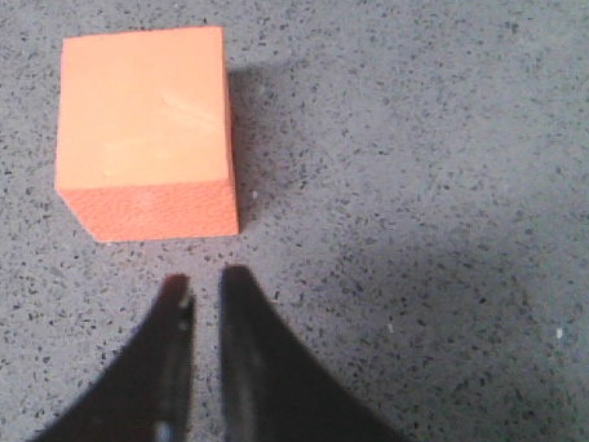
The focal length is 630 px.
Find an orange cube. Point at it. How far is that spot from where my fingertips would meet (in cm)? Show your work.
Where the fingertips would meet: at (220, 319), depth ~ 11.7 cm
Orange cube: at (144, 147), depth ~ 21.6 cm
Ahead = object depth - fingertip depth = 21.6 - 11.7 = 9.9 cm
Right of the fingertips ~ -2.3 cm
Down from the fingertips ~ -3.1 cm
Total distance = sqrt(ahead**2 + right**2 + down**2) = sqrt(9.9**2 + (-2.3)**2 + (-3.1)**2) = 10.6 cm
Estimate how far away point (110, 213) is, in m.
0.234
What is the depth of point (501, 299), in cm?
24.2
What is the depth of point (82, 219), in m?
0.237
